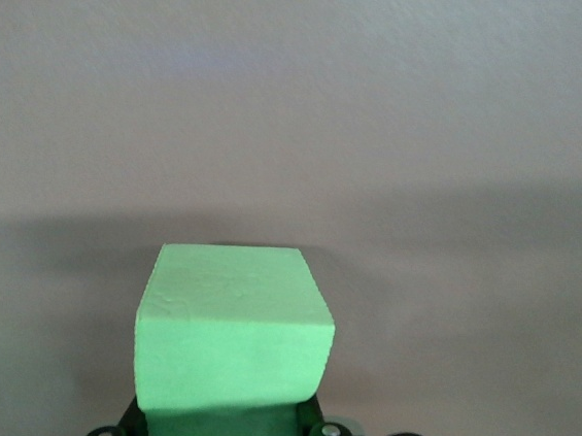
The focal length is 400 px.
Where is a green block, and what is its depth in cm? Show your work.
Position in the image: (235, 327)
Edges: (135, 353), (326, 360)
Size in pixels = sqrt((326 - 135)^2 + (360 - 353)^2) = 191 px
Real size: about 5.9 cm
Distance from the camera = focal length * real size / size in pixels = 400 * 5.9 / 191 = 12.4 cm
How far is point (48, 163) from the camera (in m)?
0.180
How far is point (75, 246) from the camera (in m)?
0.191
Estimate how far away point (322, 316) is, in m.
0.128
